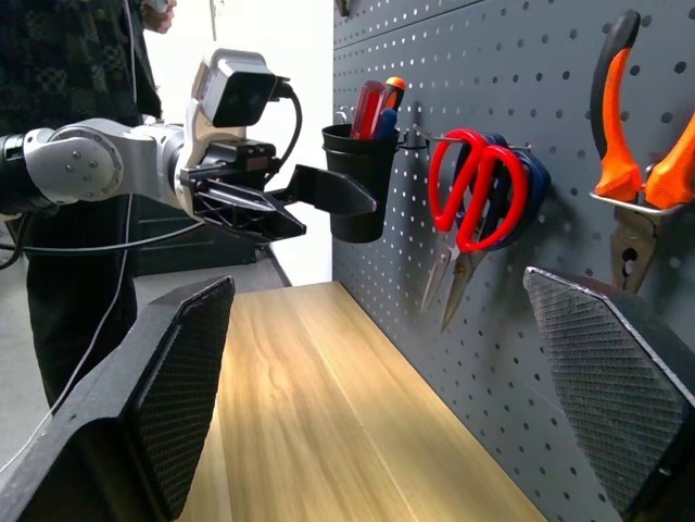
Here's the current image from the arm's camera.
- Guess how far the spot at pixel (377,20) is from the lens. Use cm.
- around 50.0 cm
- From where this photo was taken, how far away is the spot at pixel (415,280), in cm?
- around 49.4 cm
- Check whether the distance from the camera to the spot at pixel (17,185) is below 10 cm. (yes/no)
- no
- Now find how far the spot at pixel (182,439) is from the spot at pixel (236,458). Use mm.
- around 349 mm
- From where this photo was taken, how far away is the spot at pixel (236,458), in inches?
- around 15.0 in
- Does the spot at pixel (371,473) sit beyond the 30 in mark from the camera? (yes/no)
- no
